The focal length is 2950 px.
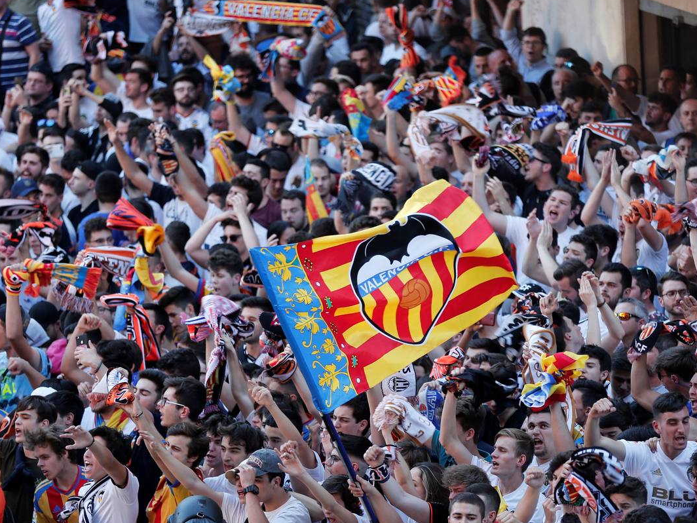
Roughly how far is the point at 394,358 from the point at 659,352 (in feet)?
10.7

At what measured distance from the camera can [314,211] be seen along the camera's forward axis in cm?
2417

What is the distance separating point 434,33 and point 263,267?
19321 mm

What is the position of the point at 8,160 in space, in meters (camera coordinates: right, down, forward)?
(-3.38, -1.00, 29.31)

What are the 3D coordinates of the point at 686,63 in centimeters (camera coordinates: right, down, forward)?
(316, -185, 2757)

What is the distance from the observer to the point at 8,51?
32467mm

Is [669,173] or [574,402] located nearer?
[574,402]

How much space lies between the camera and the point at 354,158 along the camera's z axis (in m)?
24.5

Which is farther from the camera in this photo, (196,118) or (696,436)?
(196,118)

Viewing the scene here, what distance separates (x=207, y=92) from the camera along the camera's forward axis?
31.7m

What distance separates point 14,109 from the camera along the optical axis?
104 ft

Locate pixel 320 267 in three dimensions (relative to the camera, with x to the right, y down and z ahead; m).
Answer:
(-0.14, 0.03, 14.95)

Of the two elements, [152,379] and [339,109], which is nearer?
[152,379]

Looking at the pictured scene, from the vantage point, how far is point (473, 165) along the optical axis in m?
22.1

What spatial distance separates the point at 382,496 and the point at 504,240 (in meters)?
7.24

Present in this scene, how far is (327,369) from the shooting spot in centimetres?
1425

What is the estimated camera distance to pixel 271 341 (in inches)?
710

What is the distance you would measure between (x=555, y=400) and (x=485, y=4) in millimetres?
20760

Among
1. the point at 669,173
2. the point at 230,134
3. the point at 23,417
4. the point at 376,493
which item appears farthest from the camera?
the point at 230,134

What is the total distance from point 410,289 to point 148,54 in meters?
18.7

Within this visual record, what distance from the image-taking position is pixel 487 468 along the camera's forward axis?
15328 millimetres

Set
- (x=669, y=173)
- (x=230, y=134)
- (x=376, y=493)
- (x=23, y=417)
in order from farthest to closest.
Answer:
(x=230, y=134) > (x=669, y=173) > (x=23, y=417) > (x=376, y=493)

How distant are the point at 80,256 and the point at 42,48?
11.8 metres
